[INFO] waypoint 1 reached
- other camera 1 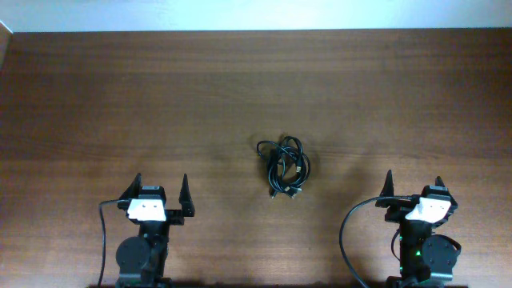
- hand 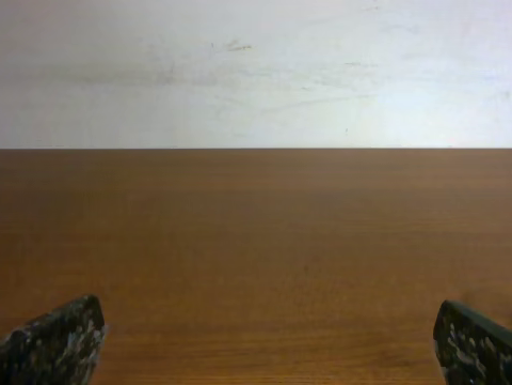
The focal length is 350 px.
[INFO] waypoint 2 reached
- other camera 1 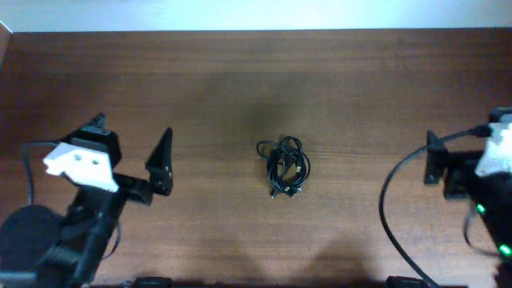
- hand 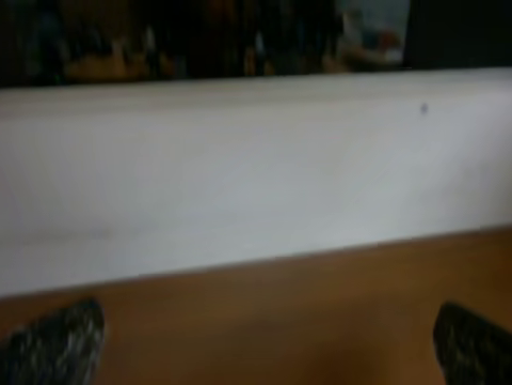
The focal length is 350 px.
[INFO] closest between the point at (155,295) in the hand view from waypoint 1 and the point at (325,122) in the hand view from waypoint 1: point at (155,295) in the hand view from waypoint 1
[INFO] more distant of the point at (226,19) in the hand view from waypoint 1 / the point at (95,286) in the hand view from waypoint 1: point at (226,19) in the hand view from waypoint 1
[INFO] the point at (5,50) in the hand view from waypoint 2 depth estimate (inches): 22.1
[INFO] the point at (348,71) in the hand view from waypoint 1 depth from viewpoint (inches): 21.7
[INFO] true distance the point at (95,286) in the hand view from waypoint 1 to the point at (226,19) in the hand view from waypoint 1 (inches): 16.1
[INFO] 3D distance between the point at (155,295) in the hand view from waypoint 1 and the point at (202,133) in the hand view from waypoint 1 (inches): 13.7
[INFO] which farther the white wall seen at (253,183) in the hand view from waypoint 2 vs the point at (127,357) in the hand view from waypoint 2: white wall seen at (253,183) in the hand view from waypoint 2
